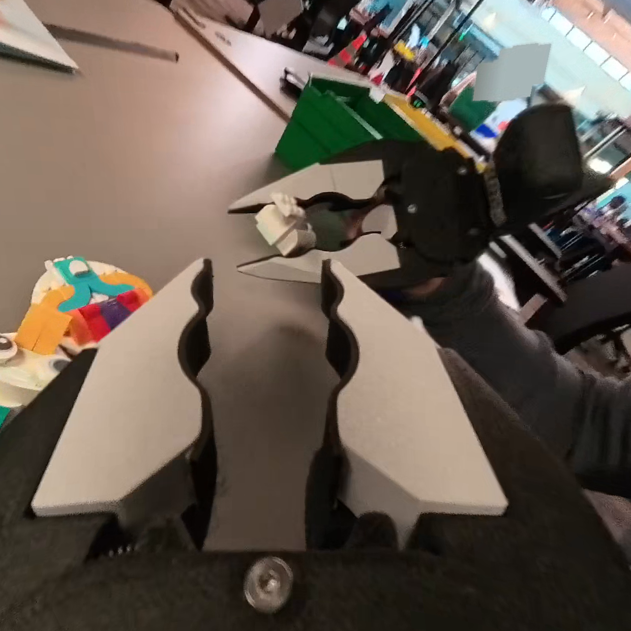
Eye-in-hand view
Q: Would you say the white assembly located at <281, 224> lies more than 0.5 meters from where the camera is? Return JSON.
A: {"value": false}
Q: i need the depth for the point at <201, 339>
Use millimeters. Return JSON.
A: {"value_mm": 100}
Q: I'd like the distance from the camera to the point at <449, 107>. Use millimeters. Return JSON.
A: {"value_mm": 3720}
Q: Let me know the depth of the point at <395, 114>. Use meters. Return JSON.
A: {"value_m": 0.629}
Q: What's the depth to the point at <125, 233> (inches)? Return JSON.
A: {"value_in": 10.4}
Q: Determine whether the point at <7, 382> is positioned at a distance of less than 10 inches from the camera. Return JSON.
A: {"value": true}
